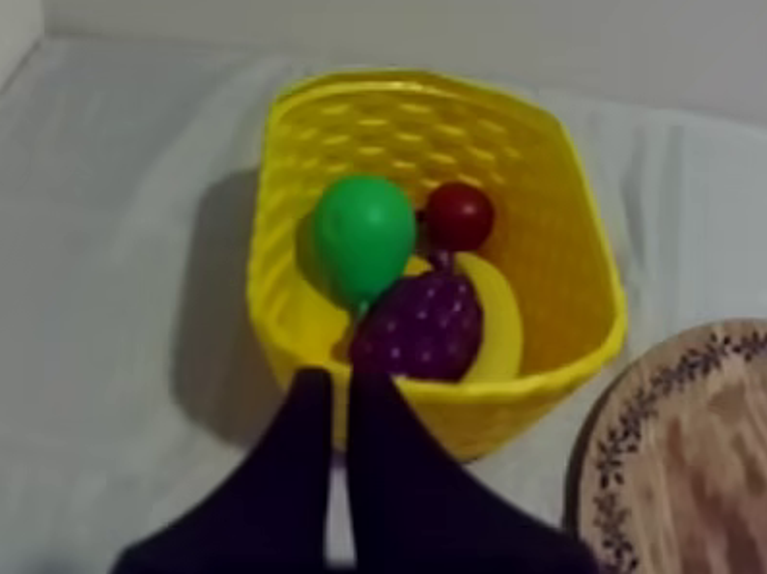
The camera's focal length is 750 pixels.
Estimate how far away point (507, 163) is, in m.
0.499
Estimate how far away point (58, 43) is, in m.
0.710
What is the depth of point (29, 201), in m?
0.556
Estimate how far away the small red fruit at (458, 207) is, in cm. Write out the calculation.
Actual size ≈ 4.6 cm
Opposite edges: (458, 182), (458, 250)
Apparent size = 250 - 182 = 68 px
Depth = focal length * actual size / apparent size = 750 * 4.6 / 68 = 50.7 cm
